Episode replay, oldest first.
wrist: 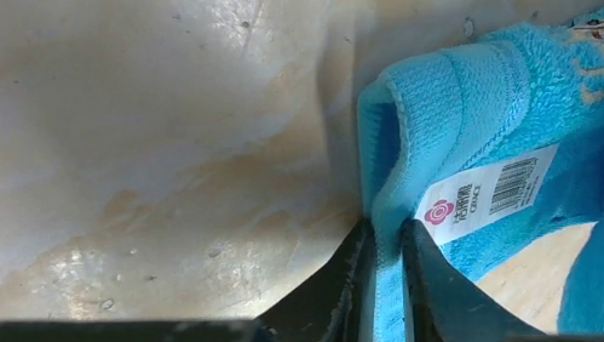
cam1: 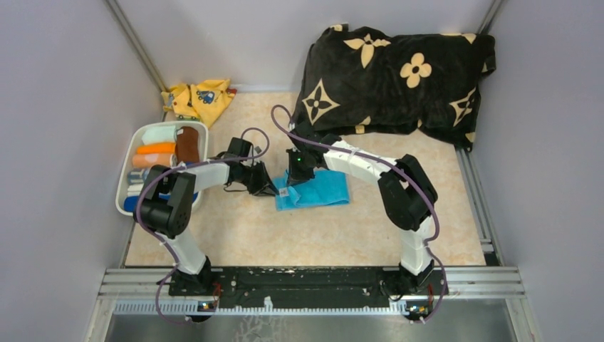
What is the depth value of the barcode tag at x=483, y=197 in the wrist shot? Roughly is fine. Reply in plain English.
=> It's about 14 cm away.
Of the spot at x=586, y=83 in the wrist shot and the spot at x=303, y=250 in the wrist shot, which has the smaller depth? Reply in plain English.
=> The spot at x=586, y=83 in the wrist shot.
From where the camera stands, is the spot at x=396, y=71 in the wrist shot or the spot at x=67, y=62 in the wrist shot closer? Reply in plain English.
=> Should be the spot at x=67, y=62 in the wrist shot.
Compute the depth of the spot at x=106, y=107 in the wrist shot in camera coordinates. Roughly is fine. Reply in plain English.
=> That's 9 cm.
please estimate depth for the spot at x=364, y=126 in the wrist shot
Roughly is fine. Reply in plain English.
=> Somewhere near 12 cm.
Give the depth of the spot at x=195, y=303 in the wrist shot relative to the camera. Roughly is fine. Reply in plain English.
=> I'd say 13 cm.
